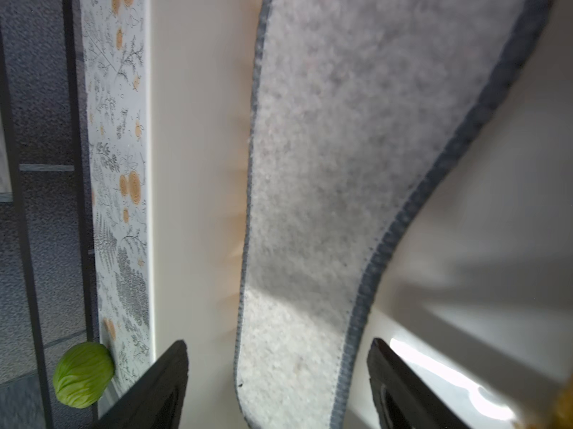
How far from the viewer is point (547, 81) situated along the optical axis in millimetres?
73

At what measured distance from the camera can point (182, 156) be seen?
0.322 ft

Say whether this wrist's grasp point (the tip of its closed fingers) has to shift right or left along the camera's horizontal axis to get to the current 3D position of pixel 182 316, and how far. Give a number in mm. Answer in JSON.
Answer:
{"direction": "left", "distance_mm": 46}

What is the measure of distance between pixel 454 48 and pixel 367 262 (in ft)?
0.204

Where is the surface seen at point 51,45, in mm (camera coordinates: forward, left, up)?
(376, 385, 258)

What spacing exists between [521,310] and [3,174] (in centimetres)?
61.8

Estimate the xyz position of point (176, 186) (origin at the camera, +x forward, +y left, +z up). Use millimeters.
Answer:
(99, 47, 11)

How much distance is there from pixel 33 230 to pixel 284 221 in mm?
562

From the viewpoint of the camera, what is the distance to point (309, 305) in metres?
0.098

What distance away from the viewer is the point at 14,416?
474 mm

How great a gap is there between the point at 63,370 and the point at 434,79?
23.91 inches

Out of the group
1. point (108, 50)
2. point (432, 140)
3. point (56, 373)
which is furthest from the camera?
point (56, 373)

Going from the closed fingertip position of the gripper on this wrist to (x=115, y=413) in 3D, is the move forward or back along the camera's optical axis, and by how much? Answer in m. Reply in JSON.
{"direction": "back", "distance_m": 0.034}

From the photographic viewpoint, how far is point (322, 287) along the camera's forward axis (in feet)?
0.310

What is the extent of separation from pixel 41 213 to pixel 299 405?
558mm

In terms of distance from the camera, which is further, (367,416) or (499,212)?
(367,416)

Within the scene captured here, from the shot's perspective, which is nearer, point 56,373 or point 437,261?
point 437,261

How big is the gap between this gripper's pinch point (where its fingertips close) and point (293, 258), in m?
0.035

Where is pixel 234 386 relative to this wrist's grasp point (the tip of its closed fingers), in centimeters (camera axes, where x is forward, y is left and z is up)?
(4.5, 2.7, -4.3)

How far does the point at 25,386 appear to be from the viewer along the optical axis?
0.472 m

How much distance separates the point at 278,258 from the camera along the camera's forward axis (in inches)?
4.02

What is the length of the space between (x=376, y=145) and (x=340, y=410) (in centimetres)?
9.7

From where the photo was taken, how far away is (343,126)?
0.081m

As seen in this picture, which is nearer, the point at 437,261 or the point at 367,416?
the point at 437,261

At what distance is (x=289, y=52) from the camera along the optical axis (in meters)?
0.085

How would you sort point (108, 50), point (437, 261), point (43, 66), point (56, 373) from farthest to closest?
1. point (56, 373)
2. point (43, 66)
3. point (108, 50)
4. point (437, 261)

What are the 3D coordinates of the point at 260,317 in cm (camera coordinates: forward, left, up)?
(11.3, 1.2, -4.5)
